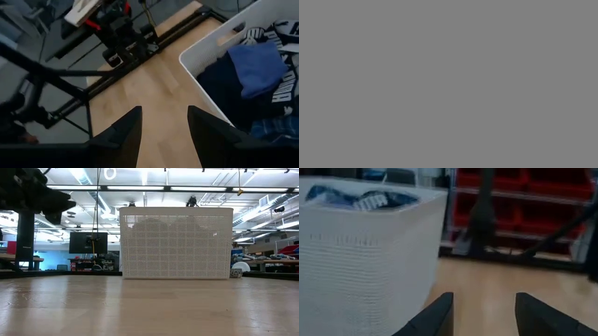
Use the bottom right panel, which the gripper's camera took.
Q1. By how much, and which way, is the bin at (331, 253) off to the side of the gripper in cm? Tell me briefly.
A1. About 13.1cm to the left, I think.

Q2. What's the approach distance from the fingertips to the bin at (331, 253) in cm? Tell me briefly.
A2. Something like 10.7cm.

